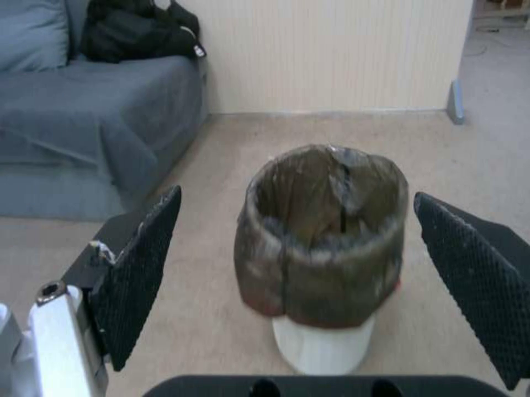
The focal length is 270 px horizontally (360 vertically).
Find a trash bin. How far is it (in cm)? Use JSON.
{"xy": [323, 251], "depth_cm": 32.9}
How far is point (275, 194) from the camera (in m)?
0.505
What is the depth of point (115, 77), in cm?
93.8
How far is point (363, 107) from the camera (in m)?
1.324
